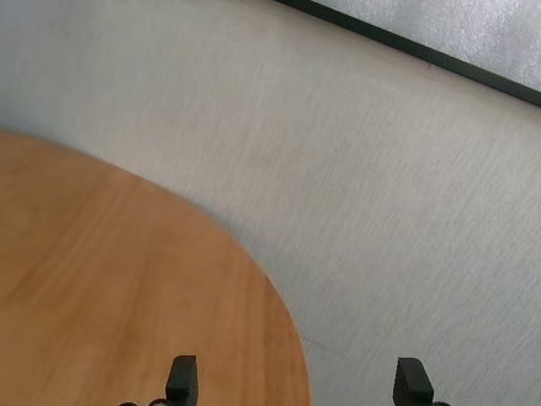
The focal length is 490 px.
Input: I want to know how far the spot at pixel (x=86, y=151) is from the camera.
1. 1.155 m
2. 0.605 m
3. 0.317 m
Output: 2. 0.605 m
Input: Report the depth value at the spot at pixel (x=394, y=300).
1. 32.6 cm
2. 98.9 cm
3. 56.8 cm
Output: 3. 56.8 cm
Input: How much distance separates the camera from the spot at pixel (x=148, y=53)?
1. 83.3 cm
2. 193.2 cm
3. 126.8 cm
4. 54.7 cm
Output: 4. 54.7 cm
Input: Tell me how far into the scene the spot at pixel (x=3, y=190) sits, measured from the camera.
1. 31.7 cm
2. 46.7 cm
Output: 2. 46.7 cm
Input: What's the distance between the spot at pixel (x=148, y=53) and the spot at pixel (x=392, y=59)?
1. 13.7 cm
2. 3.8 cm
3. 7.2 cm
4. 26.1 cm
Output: 4. 26.1 cm
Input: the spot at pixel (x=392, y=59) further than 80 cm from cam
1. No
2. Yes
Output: 1. No
